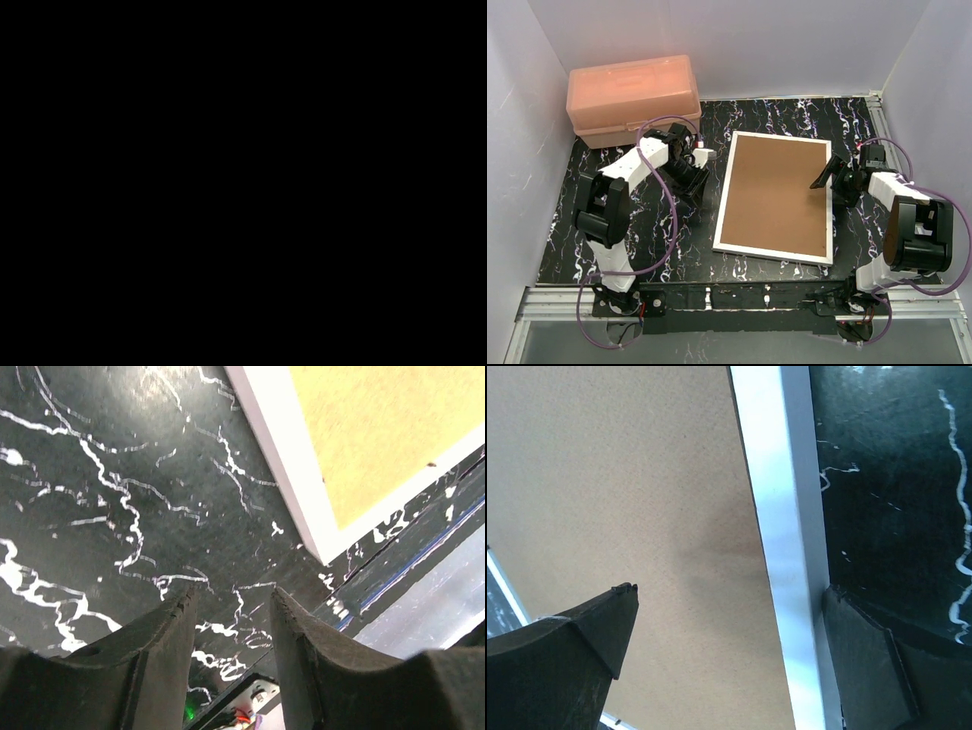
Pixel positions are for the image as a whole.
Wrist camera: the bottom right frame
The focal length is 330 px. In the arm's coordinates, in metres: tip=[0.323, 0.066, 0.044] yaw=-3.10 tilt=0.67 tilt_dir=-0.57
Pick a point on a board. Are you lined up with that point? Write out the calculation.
Board: at (612, 480)
Spot straight below the gripper: (749, 571)
Gap right in the image ≈ -0.087 m
Gap up in the image ≈ 0.034 m
Image right, in the arm's axes = (cos(yaw), sin(yaw)) = (cos(-3.10), sin(-3.10)) = (-0.999, -0.042)
Image up, in the arm's axes = (-sin(yaw), cos(yaw)) = (0.042, -0.999)
Move = gap right × image right + gap up × image up = -0.087 × (-0.999, -0.042) + 0.034 × (0.042, -0.999) = (0.088, -0.030) m
New position = tip + move = (0.323, 0.066) + (0.088, -0.030) = (0.411, 0.036) m
Length of the move = √(0.088² + (-0.030)²) = 0.093 m
Lined up (within 0.02 m)? 0.093 ≥ 0.02, so no
